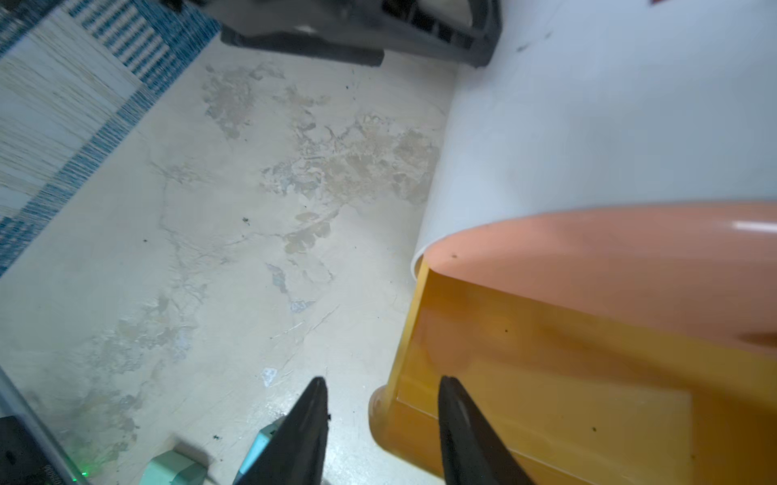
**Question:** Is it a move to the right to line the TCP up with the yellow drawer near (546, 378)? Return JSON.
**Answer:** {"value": true}

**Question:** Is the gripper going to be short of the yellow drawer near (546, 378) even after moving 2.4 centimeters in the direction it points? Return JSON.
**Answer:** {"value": true}

